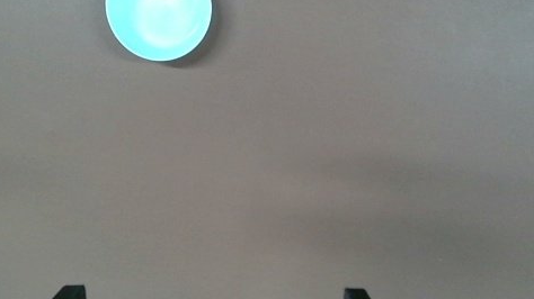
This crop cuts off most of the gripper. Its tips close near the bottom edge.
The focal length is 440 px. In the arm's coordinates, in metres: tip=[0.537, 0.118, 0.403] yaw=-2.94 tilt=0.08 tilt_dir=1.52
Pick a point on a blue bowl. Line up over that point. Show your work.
Blue bowl: at (159, 5)
Where the gripper would land: (243, 124)
Gap right in the picture ≈ -0.099 m
Gap up in the picture ≈ 0.149 m
Picture right, in the arm's axes = (cos(yaw), sin(yaw)) = (cos(-2.94), sin(-2.94)) = (-0.980, -0.200)
Picture up, in the arm's axes = (-sin(yaw), cos(yaw)) = (0.200, -0.980)
Move = gap right · picture right + gap up · picture up = -0.099 · (-0.980, -0.200) + 0.149 · (0.200, -0.980) = (0.127, -0.126) m
Target = tip + move = (0.537, 0.118) + (0.127, -0.126) = (0.664, -0.008) m
Length of the move = √(0.127² + (-0.126)²) = 0.179 m
Lined up before moving (within 0.02 m)? 0.179 ≥ 0.02, so no
